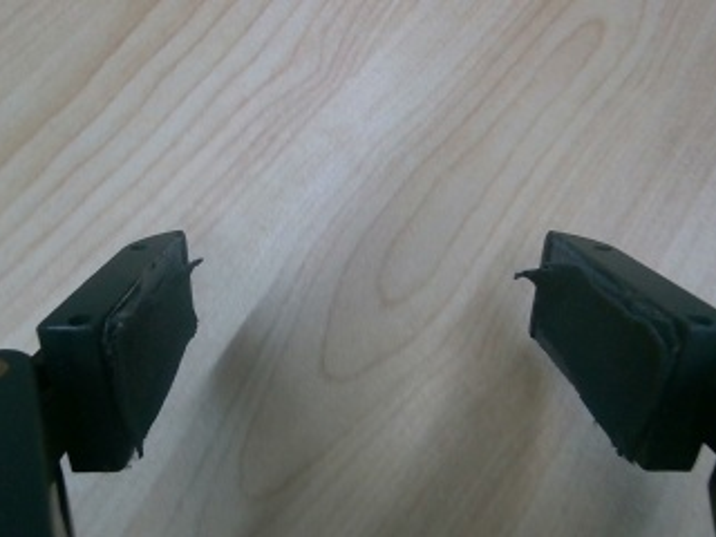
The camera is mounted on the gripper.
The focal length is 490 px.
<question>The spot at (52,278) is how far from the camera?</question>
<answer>About 13.3 cm</answer>
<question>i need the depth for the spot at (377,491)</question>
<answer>About 11.8 cm</answer>
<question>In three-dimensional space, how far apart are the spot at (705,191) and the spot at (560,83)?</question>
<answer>About 5.3 cm</answer>
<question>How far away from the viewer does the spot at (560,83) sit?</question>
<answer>About 15.7 cm</answer>
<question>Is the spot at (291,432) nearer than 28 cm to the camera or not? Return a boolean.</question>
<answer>True</answer>
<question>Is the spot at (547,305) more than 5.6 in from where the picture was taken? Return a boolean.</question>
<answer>False</answer>
